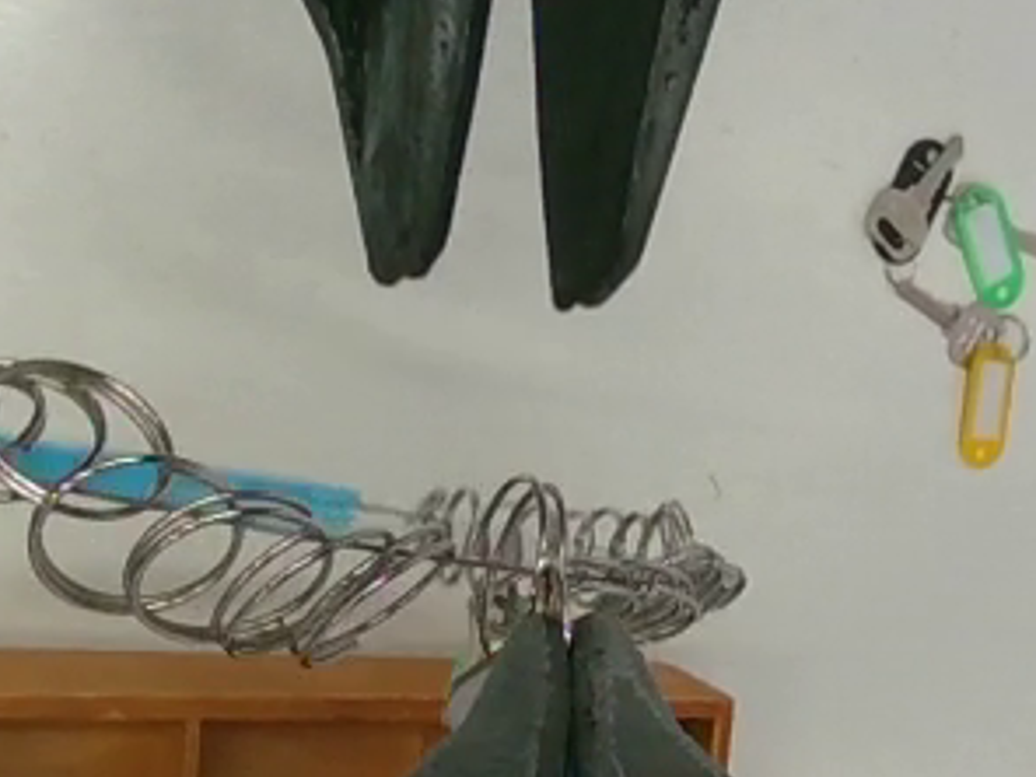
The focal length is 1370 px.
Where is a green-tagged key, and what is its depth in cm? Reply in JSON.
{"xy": [978, 222], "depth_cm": 51.6}
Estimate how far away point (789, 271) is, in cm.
49.0
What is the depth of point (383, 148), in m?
0.132
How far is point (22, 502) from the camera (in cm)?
39.6
